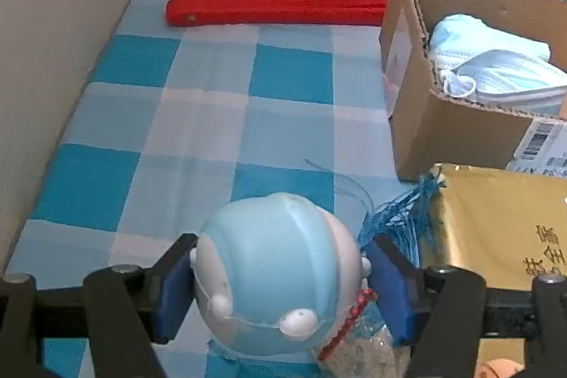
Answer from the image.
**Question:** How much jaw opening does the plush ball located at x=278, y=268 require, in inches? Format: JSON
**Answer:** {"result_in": 1.7}

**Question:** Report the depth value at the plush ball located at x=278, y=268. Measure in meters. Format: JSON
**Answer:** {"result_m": 0.112}

